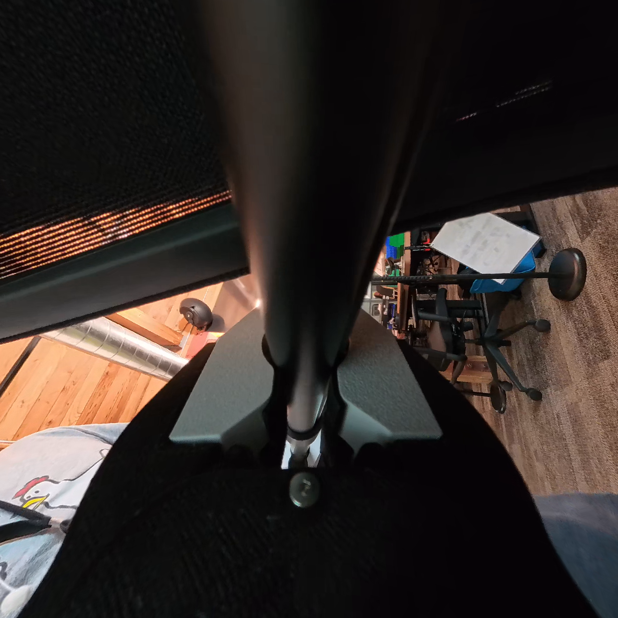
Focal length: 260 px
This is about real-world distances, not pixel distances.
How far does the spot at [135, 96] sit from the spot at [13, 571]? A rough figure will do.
It's about 22 in.
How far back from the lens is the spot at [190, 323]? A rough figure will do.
Roughly 128 in.
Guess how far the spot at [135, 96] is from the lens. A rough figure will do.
Maybe 4 in.
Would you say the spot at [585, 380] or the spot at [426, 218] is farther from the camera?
My answer is the spot at [585, 380].
